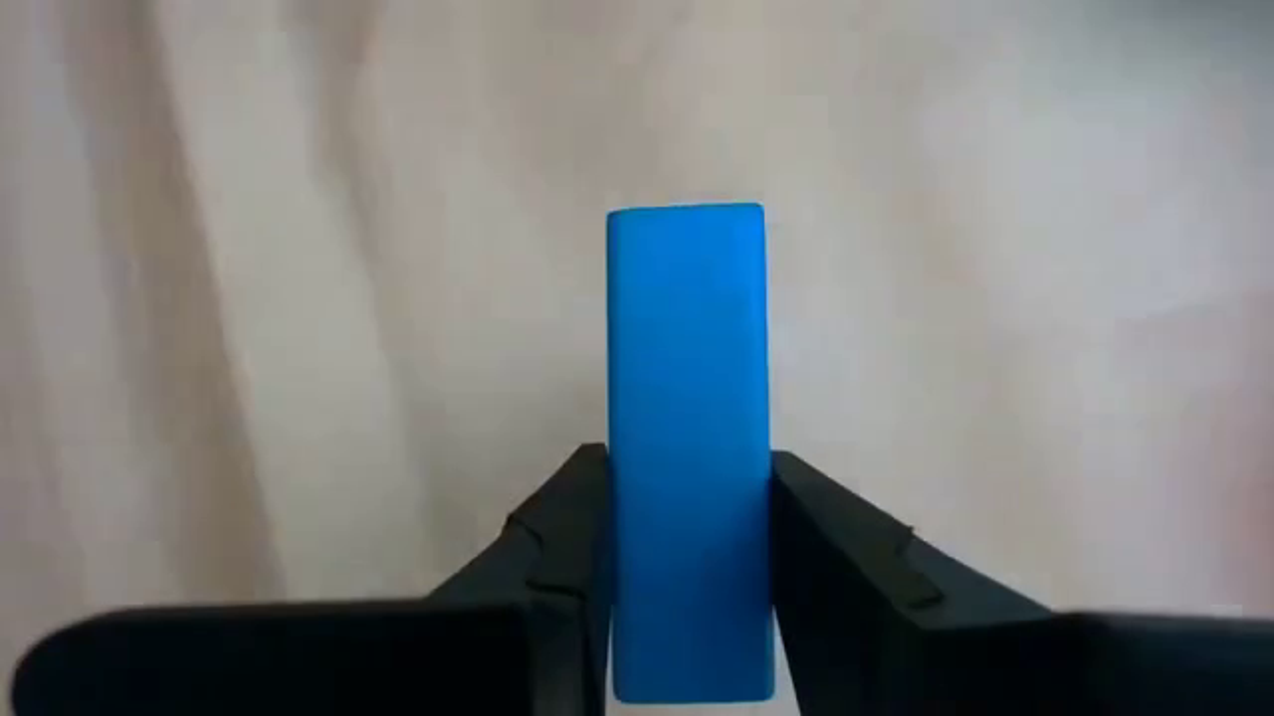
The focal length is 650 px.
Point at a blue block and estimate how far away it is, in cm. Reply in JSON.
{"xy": [683, 249], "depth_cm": 9.4}
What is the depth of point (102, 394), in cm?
16.7
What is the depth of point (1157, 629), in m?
0.036
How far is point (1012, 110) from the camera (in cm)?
21.5
